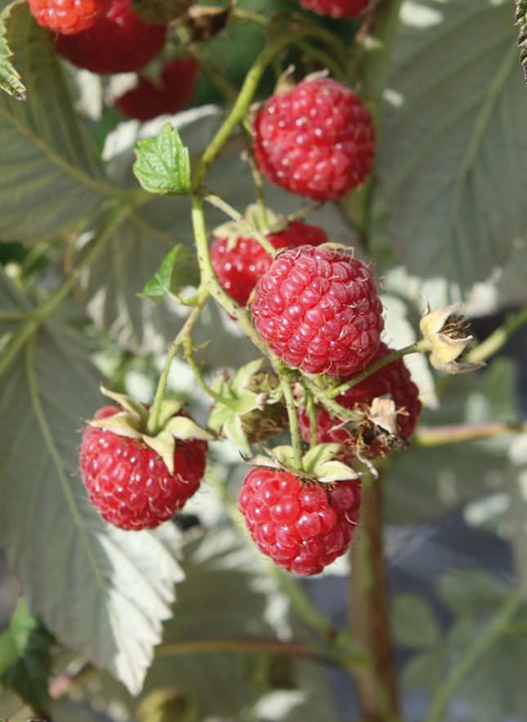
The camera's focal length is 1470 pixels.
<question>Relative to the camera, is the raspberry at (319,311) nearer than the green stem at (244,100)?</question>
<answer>Yep</answer>
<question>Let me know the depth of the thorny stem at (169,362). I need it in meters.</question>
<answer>The thorny stem at (169,362) sits about 0.221 m away.</answer>
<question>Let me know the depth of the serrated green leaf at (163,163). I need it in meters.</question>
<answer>It's roughly 0.224 m from the lens.</answer>
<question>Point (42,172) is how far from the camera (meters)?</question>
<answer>Its depth is about 0.275 m.</answer>
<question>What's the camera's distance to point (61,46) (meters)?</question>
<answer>Point (61,46) sits about 0.258 m away.</answer>
